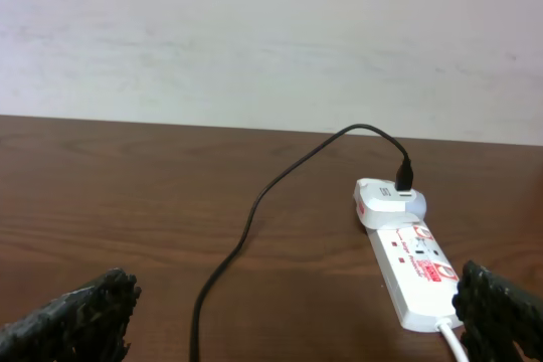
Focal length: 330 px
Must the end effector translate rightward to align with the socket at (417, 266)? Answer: Yes
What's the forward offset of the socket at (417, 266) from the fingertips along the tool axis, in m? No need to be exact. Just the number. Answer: 0.17
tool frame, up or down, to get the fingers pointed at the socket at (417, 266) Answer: down
